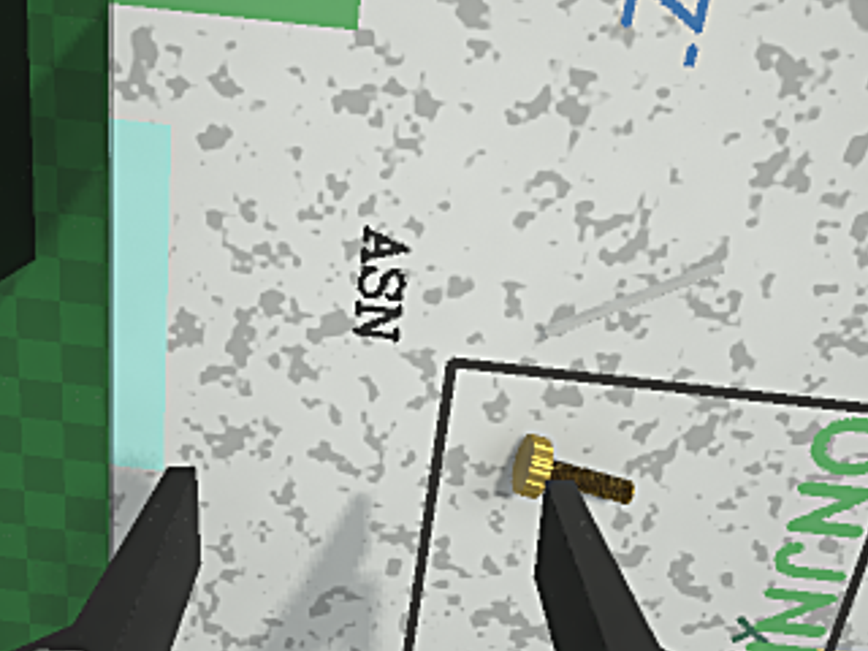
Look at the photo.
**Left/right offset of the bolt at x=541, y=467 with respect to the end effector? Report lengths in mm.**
50 millimetres right

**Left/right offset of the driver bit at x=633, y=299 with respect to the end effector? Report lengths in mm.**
76 millimetres right

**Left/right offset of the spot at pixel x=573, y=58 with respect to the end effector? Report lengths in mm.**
53 millimetres right

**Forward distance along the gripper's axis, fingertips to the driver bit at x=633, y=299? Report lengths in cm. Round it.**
10 centimetres

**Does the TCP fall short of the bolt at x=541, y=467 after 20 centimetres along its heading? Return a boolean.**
false

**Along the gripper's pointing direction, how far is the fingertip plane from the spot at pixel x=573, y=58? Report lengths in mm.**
106 millimetres

